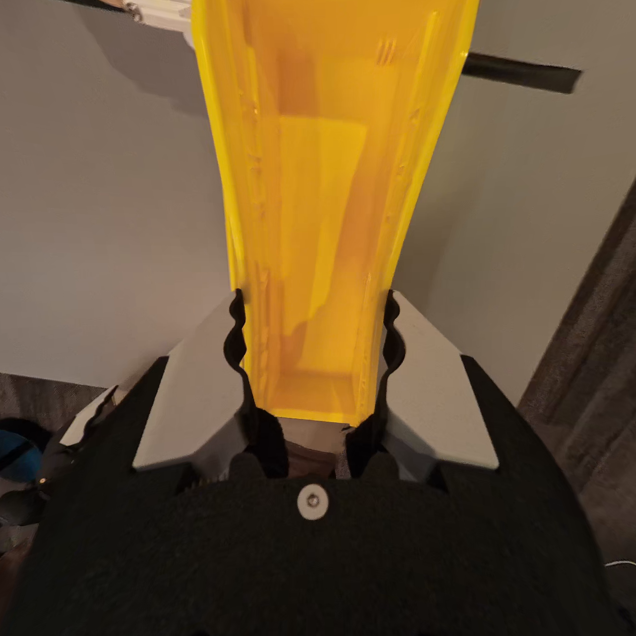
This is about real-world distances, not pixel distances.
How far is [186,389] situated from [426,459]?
66 millimetres

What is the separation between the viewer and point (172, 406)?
0.072 m

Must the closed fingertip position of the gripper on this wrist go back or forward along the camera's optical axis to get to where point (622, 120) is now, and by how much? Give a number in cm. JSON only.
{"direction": "forward", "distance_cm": 20.1}

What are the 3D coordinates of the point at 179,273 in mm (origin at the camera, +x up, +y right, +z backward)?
(74, -233, -447)

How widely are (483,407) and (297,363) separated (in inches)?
8.61

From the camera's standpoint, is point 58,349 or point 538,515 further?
point 58,349

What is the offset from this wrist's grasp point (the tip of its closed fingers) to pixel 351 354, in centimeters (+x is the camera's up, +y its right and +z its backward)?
(-5.3, 3.6, -12.5)

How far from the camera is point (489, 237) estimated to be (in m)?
0.411

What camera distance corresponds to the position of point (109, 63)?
0.349 metres

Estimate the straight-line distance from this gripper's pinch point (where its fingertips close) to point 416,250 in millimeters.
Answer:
325

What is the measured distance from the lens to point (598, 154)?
1.206 ft

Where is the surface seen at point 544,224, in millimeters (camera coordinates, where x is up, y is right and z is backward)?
(141, 341, -402)

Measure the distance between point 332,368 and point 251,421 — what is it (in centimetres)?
21.5

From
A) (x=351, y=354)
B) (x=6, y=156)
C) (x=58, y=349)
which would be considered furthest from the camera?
(x=58, y=349)

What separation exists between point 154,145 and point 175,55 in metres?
0.111

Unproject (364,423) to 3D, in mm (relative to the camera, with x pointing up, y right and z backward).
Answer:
(-79, 35, -199)

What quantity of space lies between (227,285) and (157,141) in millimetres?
222

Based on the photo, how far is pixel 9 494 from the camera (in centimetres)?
32.5

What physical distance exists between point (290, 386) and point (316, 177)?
0.614 feet

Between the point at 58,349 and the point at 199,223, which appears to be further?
the point at 58,349

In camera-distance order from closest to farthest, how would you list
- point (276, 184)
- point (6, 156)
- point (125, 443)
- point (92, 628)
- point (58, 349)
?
point (92, 628), point (125, 443), point (276, 184), point (6, 156), point (58, 349)

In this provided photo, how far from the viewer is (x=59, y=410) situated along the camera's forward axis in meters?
1.352

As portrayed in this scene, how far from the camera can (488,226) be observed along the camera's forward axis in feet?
1.331

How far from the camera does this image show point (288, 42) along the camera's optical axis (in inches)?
6.33

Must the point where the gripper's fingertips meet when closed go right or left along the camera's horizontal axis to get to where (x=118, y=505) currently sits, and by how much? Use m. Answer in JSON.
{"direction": "left", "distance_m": 0.039}

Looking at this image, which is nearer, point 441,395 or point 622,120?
point 441,395

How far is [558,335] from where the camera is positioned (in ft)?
3.693
